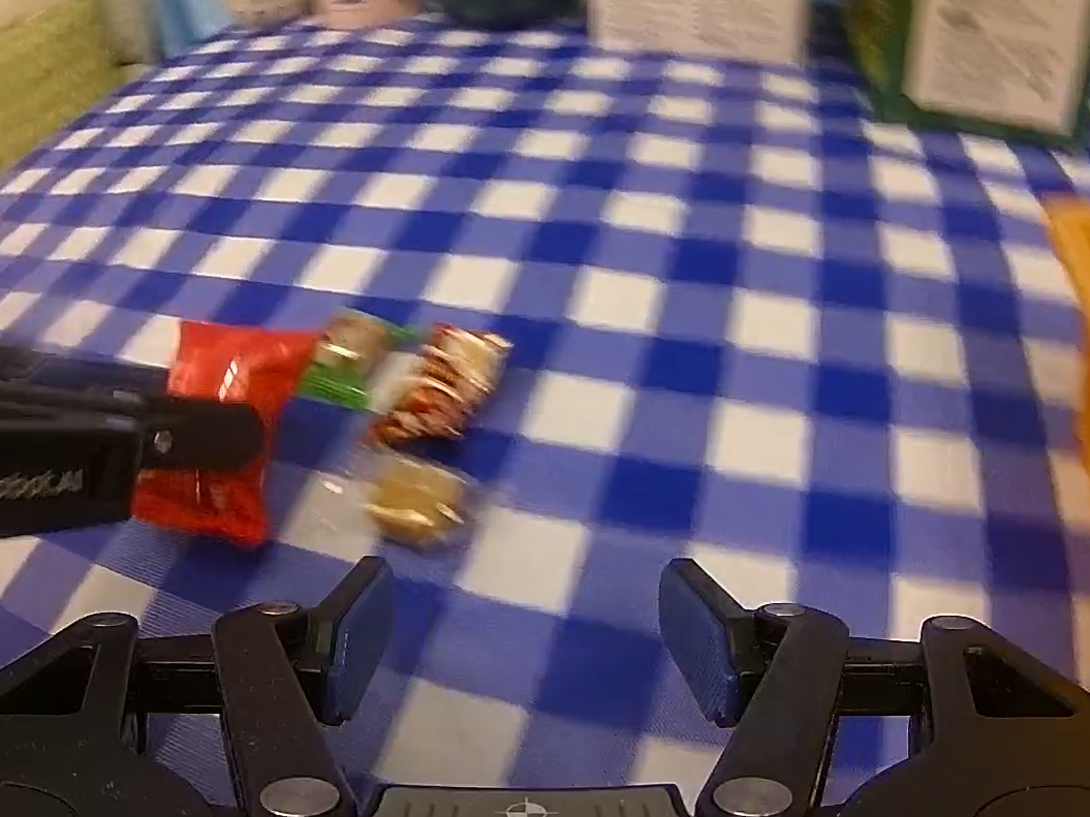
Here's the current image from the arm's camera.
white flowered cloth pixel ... no white flowered cloth in view
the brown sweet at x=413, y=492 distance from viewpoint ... 20.8 cm
